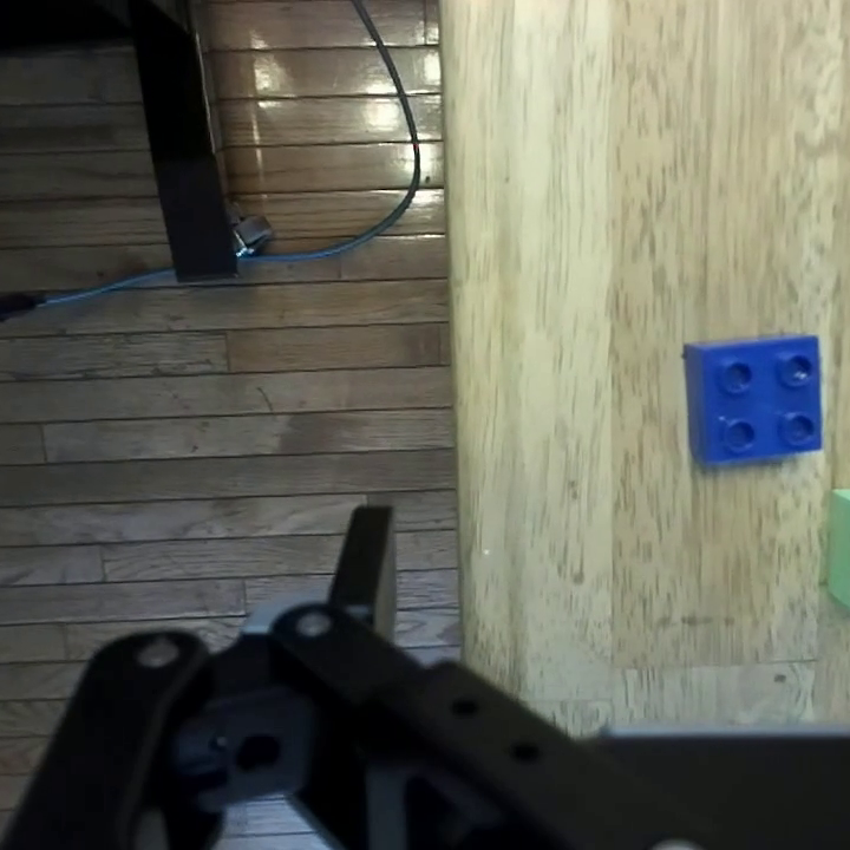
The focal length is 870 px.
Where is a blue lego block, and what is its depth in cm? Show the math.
Position in the image: (753, 376)
Edge pixels: (690, 405), (820, 395)
Apparent span = sqrt((820 - 690)**2 + (405 - 395)**2) = 130 px
Physical span ~ 3.4 cm
Distance from the camera = focal length * physical span / apparent span = 870 * 3.4 / 130 = 22.8 cm
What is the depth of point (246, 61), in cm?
109.9
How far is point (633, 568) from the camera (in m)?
0.266
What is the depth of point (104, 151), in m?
1.112
